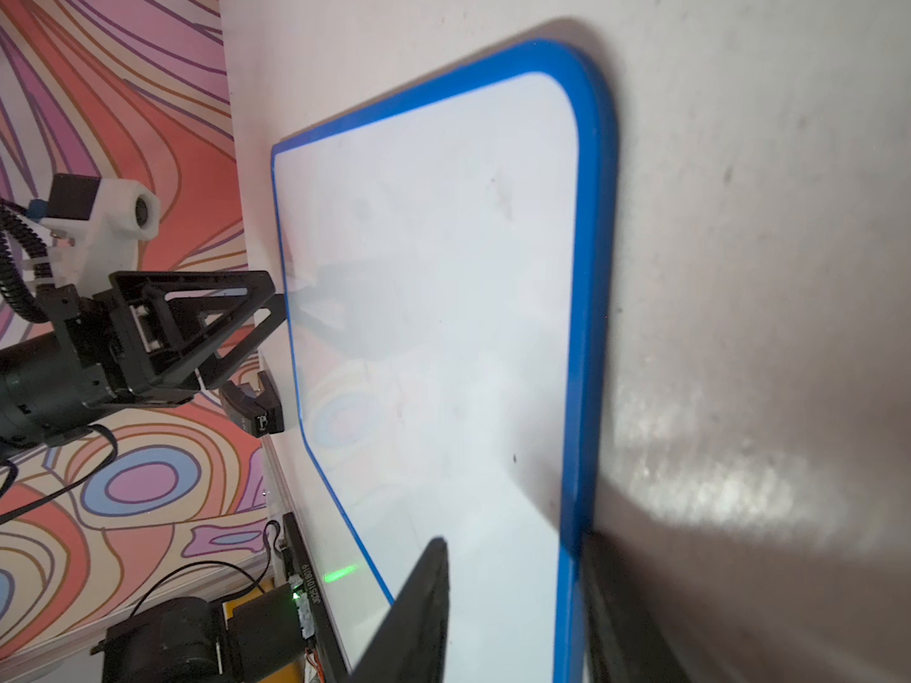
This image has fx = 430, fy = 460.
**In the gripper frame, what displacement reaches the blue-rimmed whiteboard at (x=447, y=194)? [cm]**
2.1 to the left / 6.3 up / 5.8 forward

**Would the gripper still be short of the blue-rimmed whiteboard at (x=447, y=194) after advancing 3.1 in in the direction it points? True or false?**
false

